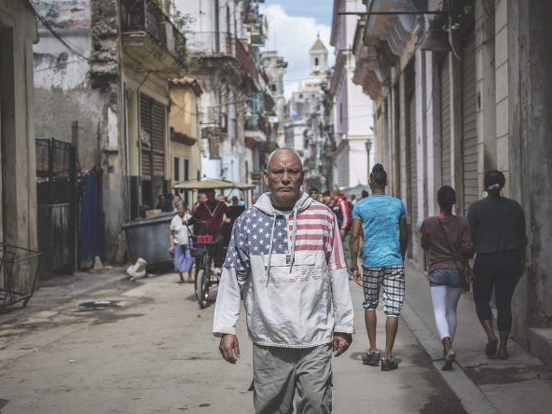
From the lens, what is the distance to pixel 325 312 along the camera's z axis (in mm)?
4313

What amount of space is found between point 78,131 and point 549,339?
602 inches

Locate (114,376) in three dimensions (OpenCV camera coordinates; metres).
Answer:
(-1.43, 1.50, 7.56)

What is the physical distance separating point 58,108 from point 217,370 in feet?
46.9

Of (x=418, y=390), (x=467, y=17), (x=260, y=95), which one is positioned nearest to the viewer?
(x=418, y=390)

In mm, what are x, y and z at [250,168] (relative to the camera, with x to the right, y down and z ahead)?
(-1743, -2629, 57982)

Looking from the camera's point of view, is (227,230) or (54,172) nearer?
(227,230)

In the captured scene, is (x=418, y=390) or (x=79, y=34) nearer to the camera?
(x=418, y=390)

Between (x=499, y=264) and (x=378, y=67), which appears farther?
(x=378, y=67)

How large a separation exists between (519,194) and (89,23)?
47.1ft

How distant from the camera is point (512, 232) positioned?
767 cm

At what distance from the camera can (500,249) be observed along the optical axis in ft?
25.1

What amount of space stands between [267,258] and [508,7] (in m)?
5.54

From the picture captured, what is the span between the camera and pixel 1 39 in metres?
13.6

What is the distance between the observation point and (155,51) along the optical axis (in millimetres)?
21867

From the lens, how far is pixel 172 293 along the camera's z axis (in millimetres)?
14608

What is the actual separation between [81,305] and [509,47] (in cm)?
744

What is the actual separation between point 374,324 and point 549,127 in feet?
8.06

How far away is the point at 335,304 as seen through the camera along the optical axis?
4.37 meters

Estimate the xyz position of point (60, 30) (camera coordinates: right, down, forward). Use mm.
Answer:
(-5207, -4262, 20460)

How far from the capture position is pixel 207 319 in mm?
11266

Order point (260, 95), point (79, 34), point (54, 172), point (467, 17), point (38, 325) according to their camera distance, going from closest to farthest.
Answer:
point (38, 325)
point (467, 17)
point (54, 172)
point (79, 34)
point (260, 95)

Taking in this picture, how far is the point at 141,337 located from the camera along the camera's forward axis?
9815 mm
